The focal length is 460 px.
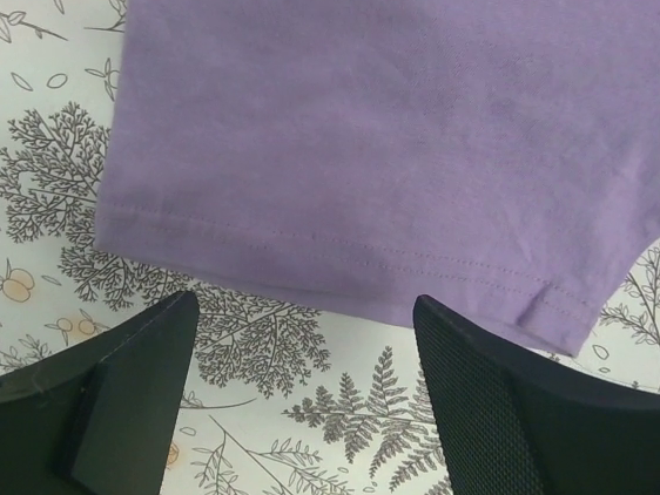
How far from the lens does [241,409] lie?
0.194m

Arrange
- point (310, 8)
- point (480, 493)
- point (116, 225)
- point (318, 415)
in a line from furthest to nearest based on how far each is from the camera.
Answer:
point (318, 415) > point (116, 225) > point (310, 8) > point (480, 493)

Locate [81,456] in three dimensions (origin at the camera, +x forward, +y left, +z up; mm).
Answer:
(74, 41, -35)

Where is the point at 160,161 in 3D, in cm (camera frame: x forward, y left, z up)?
(15.6, 5.9, 3.0)

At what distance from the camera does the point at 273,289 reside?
174mm

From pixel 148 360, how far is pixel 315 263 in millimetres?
78

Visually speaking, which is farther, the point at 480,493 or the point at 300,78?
the point at 300,78

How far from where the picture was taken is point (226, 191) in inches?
6.32

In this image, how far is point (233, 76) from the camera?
14.8 centimetres

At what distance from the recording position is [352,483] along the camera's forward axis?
20.9cm

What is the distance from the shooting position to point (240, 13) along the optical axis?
0.142m

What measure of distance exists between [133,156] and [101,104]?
0.019 metres

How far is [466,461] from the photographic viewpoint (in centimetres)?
10.0

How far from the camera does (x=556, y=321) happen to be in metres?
0.182

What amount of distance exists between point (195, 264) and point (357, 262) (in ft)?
0.197

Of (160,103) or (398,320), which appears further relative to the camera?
(398,320)

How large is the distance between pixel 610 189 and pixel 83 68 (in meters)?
0.183

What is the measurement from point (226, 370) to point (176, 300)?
67 mm

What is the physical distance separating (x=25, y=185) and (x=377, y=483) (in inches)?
7.55

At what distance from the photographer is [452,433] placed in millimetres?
109

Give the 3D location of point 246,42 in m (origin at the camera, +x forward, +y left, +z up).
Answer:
(0.145, 0.027, 0.065)

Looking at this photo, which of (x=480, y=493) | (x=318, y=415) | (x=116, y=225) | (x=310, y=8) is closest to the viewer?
(x=480, y=493)

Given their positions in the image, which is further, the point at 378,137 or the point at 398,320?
the point at 398,320
